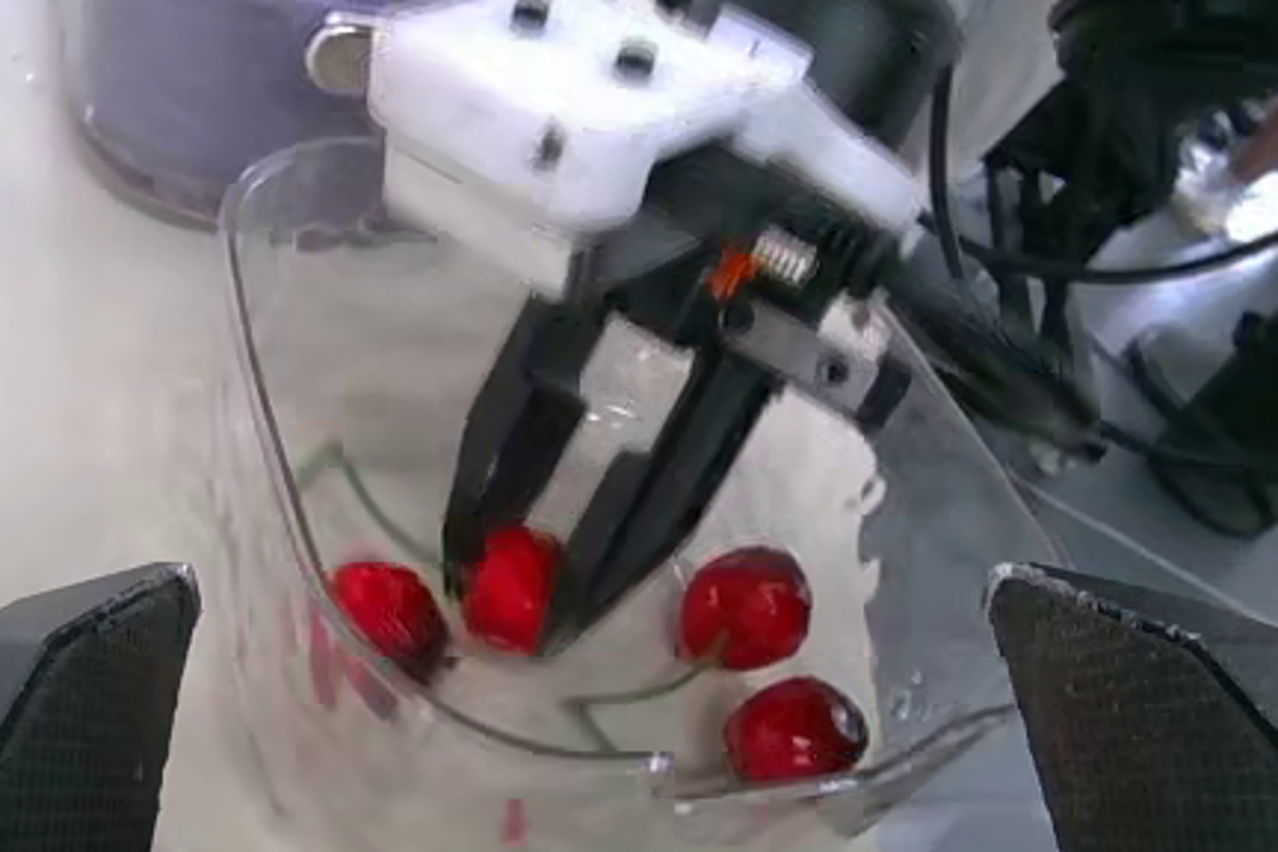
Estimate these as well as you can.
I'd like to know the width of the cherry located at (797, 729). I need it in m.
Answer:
0.020 m.
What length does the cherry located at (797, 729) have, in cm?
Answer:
2.8 cm.
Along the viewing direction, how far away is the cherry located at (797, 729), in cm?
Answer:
24.0 cm.
